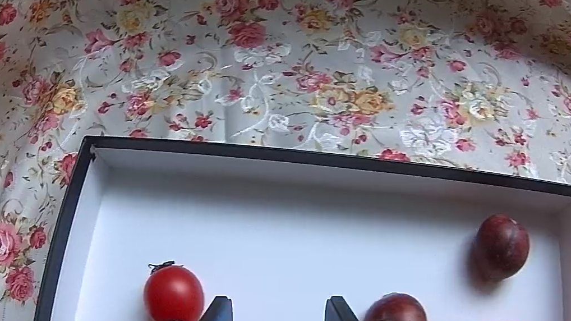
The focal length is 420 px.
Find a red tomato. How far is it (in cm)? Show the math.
Position in the image: (174, 294)
Edge pixels: (143, 293), (202, 292)
Span in the image = sqrt((202 - 143)^2 + (293 - 292)^2) = 59 px
Real span: about 3.2 cm
Distance from the camera = focal length * real span / span in the image = 420 * 3.2 / 59 = 22.8 cm
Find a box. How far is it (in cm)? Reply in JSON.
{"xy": [276, 231], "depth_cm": 25.0}
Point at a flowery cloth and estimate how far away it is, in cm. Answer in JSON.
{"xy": [501, 8], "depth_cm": 30.8}
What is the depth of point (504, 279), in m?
0.234
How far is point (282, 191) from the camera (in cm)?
25.7
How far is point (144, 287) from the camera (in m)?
0.216
